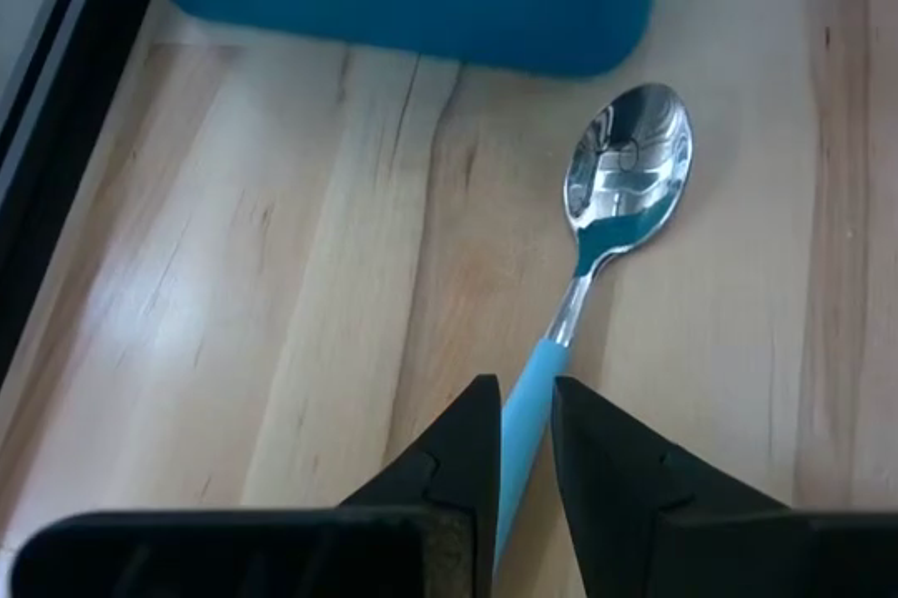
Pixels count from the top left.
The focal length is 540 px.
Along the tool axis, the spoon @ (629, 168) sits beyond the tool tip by 4 cm.
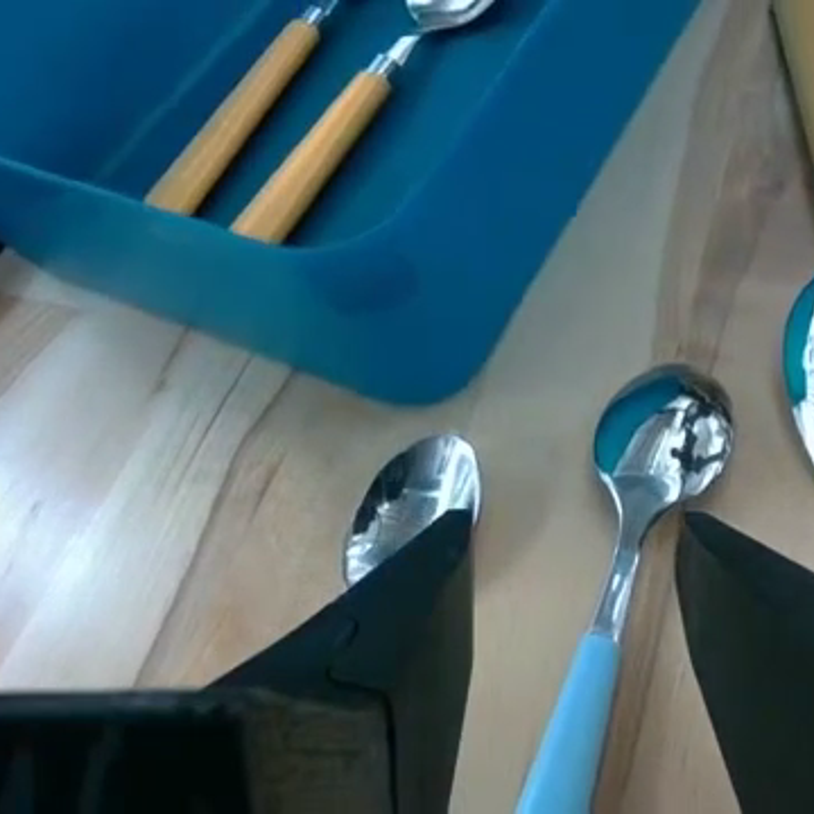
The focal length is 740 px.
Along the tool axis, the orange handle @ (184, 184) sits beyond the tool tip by 15 cm.
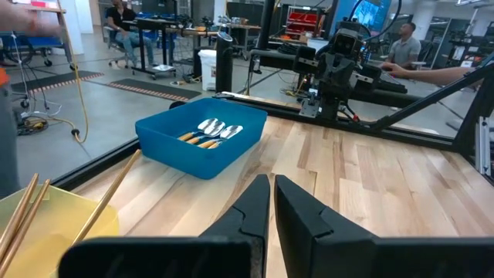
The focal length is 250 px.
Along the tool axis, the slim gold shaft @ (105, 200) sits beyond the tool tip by 13 cm.
